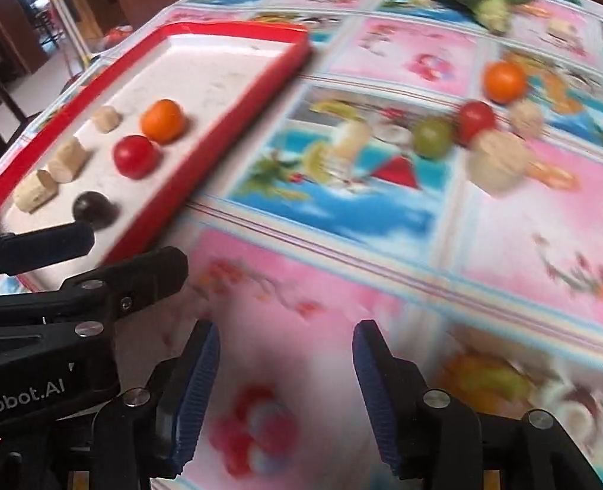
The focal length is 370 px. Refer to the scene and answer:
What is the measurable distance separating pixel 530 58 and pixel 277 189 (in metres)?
0.283

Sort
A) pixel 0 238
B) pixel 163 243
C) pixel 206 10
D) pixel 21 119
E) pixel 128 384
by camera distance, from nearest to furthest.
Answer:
1. pixel 0 238
2. pixel 128 384
3. pixel 163 243
4. pixel 206 10
5. pixel 21 119

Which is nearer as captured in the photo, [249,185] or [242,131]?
[249,185]

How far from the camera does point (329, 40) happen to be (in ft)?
1.032

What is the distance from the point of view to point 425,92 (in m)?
0.251

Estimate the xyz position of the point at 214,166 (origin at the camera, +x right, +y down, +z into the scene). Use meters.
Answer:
(-0.059, -0.054, 0.241)

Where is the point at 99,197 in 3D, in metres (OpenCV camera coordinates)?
(-0.132, -0.031, 0.213)

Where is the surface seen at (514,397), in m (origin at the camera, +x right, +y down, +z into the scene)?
(0.099, 0.071, 0.137)

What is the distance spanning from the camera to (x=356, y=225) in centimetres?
19.9

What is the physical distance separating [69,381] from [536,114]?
273 mm

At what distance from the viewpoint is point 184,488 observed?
13.4cm

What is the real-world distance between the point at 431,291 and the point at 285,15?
0.358 meters

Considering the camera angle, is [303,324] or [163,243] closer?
[303,324]

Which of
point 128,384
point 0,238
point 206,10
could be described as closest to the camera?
point 0,238

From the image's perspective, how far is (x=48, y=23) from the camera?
2566 millimetres

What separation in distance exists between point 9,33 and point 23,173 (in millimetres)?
3620

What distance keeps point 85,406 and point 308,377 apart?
106 millimetres

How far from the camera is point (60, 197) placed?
249mm

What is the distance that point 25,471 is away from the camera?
0.153 feet

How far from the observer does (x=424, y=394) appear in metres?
0.080

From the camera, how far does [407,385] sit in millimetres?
86

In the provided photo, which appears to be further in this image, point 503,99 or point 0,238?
point 503,99

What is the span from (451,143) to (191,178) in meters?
0.162
